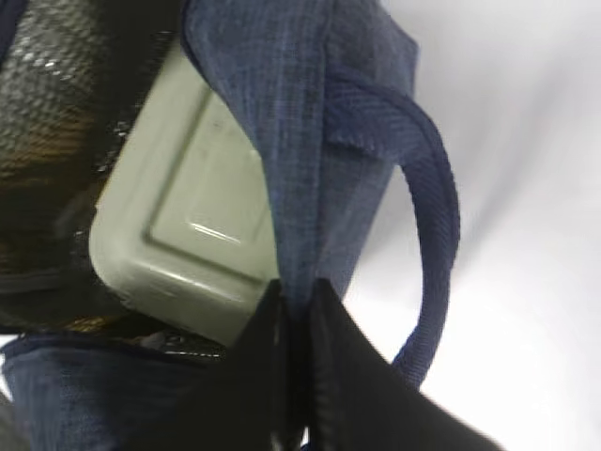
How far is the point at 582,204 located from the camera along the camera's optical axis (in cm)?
25.8

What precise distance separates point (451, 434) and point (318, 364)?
0.088 ft

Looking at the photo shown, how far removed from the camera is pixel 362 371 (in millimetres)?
76

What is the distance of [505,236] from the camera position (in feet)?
0.88

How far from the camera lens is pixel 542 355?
25.8 centimetres

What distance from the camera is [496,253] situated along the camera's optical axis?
0.27 m

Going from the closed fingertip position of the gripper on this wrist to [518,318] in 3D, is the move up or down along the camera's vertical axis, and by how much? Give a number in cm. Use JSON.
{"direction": "down", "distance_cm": 3.7}

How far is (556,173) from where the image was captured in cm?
26.2

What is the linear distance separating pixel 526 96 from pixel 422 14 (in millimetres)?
81

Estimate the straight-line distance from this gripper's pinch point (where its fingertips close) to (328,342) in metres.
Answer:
0.04

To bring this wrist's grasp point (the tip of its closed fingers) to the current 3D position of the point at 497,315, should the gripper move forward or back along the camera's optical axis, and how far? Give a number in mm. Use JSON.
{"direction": "forward", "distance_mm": 145}

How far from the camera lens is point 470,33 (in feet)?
0.92

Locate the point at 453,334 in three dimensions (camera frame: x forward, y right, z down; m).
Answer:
(0.271, 0.088, 0.074)

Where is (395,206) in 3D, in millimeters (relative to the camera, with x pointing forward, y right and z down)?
(284, 58, -1)

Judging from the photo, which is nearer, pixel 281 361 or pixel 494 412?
pixel 281 361

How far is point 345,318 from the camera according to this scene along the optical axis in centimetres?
9.4

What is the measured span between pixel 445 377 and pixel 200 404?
0.777ft

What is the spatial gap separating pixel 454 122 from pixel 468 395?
15.9cm

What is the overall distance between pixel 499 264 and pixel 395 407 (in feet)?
0.74

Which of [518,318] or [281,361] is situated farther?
[518,318]

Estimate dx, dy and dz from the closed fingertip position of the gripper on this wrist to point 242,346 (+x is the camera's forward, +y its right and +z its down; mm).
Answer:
(-37, -10, 0)

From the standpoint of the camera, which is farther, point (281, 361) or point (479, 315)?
point (479, 315)

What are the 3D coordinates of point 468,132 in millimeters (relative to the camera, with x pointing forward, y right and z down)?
(276, 99, -46)

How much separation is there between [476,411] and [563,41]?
21.7 cm

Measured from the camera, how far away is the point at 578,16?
26.5cm
